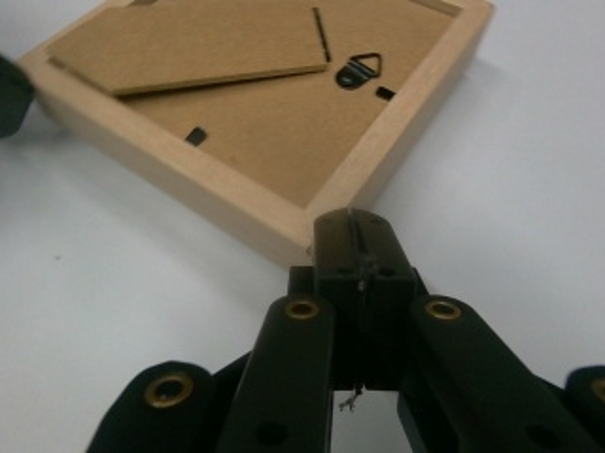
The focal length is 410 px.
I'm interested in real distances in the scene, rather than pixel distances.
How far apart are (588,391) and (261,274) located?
0.092 metres

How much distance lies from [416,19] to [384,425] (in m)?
0.146

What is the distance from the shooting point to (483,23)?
14.5 cm

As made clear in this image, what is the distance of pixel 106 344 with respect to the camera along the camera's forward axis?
12.0 cm

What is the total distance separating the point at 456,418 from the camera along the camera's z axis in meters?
0.053

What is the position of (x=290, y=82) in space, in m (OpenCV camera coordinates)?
(-0.004, -0.047, 0.133)

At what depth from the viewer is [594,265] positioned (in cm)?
13.0

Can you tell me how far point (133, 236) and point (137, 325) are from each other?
31 mm

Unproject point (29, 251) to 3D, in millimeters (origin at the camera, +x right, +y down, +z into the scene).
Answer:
(-90, 8, 135)

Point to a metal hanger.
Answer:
(362, 67)

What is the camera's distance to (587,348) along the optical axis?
11.7 cm

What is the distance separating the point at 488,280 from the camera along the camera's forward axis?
0.421 ft

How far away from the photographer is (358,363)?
76 mm

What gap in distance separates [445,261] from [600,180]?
0.069 metres

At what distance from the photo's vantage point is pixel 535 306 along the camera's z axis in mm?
124

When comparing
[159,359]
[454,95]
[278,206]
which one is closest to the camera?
[278,206]

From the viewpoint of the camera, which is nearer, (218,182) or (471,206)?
(218,182)

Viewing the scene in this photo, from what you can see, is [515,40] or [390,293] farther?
[515,40]
